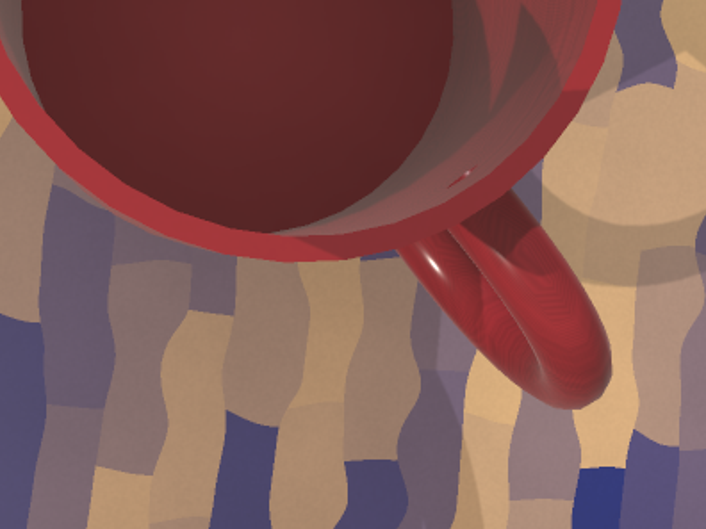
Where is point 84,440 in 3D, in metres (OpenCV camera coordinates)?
(-0.045, 0.029, 0.253)

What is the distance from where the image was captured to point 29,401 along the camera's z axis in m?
0.252

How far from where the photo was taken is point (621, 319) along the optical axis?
0.267m

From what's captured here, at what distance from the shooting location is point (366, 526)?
261mm

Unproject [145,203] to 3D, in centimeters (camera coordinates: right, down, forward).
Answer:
(-2.3, -0.7, 16.7)

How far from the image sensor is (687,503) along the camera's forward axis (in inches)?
10.62

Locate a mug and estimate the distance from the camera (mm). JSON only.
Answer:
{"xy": [307, 22], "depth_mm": 253}

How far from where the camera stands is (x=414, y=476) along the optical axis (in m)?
0.262

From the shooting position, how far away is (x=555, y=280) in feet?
0.608

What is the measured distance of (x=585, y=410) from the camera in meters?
0.266

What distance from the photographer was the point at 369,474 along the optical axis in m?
0.261
